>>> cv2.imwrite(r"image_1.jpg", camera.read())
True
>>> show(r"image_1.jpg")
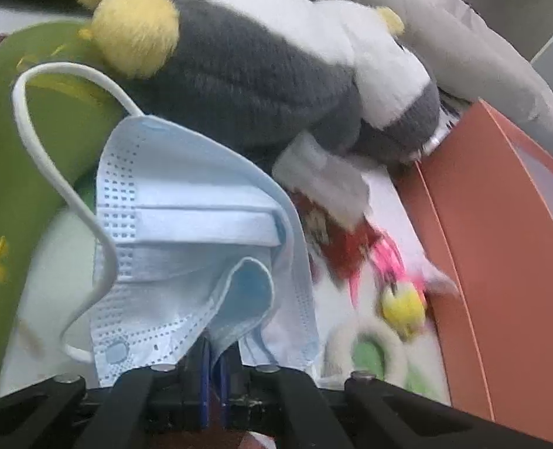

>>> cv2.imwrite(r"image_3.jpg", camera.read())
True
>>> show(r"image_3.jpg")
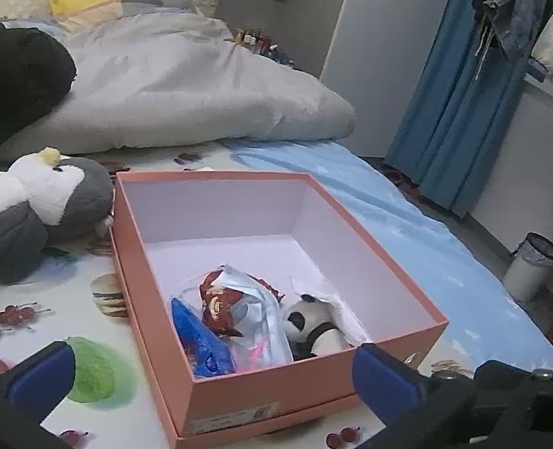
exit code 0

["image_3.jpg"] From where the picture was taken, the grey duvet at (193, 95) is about 87.3 cm away.
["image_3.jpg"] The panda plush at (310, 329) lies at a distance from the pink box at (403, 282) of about 13.2 cm.
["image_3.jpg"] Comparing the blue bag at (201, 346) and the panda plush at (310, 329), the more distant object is the panda plush.
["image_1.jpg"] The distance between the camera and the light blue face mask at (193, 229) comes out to 12.7 cm.
